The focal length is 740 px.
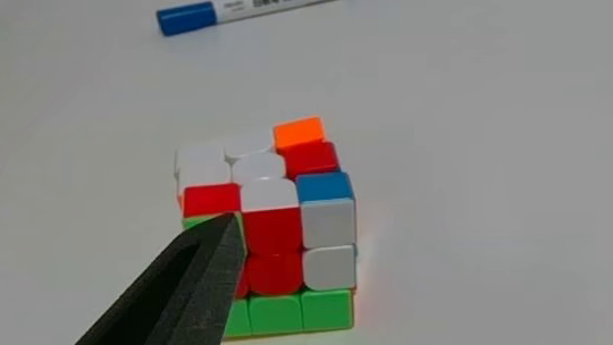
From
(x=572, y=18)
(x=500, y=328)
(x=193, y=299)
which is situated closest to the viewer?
(x=193, y=299)

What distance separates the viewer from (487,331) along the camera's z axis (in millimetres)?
285

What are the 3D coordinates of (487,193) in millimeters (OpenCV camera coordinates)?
(92, 10, 369)

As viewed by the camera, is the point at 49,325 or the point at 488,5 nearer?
the point at 49,325

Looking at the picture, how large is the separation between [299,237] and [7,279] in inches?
6.10

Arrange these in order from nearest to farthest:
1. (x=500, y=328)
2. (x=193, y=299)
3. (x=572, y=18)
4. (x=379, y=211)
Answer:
(x=193, y=299)
(x=500, y=328)
(x=379, y=211)
(x=572, y=18)

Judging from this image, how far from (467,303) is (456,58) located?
250 mm

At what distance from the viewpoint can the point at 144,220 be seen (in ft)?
1.26

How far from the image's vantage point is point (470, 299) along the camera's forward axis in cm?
30.4

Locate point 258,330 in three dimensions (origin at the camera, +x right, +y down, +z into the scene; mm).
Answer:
(-18, 63, 297)

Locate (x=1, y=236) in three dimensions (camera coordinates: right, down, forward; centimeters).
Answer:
(-14.3, 3.3, 38.8)

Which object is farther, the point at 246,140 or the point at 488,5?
the point at 488,5

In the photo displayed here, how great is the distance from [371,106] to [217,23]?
0.19 metres

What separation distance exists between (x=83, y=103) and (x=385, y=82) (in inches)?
7.44

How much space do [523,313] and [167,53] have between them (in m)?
0.36

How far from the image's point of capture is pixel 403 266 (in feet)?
1.08

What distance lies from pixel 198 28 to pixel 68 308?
0.31 meters

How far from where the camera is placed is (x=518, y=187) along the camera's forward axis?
370 millimetres

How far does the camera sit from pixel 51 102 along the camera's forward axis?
20.28 inches

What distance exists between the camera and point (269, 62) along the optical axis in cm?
53.2

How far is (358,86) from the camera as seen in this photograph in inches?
19.18

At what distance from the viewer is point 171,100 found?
0.50 metres

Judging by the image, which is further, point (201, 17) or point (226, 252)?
point (201, 17)
